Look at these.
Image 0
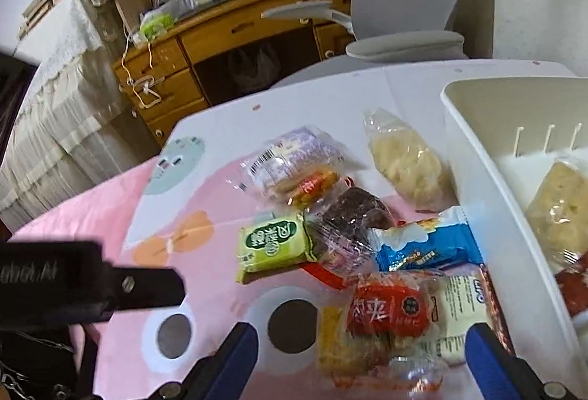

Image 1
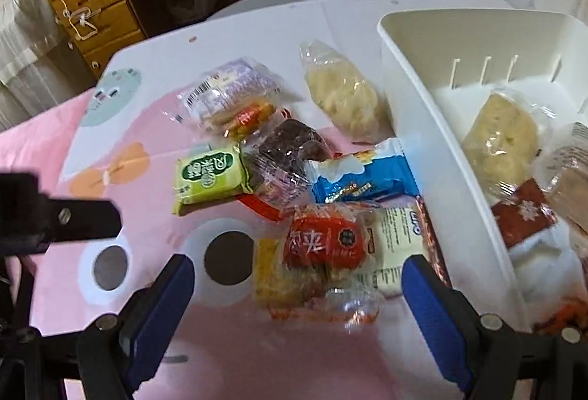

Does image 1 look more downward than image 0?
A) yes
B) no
A) yes

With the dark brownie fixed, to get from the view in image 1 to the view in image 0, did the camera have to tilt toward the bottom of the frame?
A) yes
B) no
B) no

